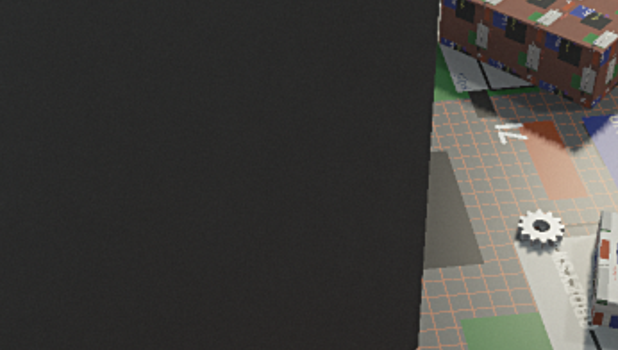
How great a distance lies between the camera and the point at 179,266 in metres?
0.377

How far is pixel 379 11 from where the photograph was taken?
1.266ft

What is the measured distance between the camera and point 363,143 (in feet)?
1.391

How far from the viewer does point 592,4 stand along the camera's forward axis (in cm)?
93.5

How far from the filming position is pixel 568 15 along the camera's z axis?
92.3 centimetres

